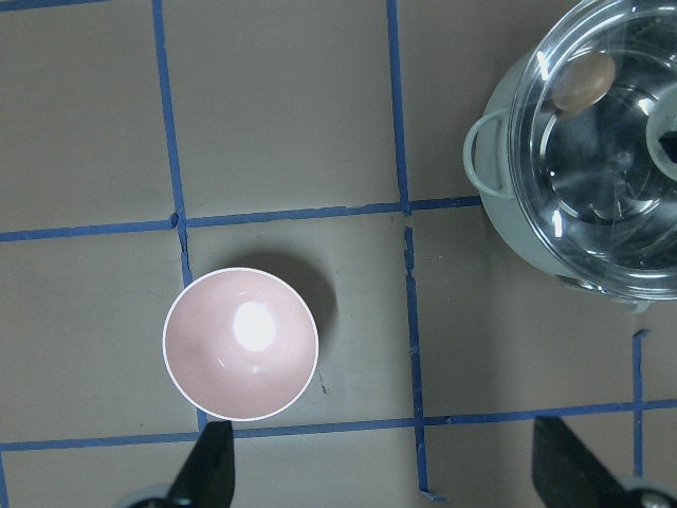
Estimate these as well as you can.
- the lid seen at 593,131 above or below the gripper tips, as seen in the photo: above
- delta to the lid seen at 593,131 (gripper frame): right: 225 mm, up: 140 mm and forward: 325 mm
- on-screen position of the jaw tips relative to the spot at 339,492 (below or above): above
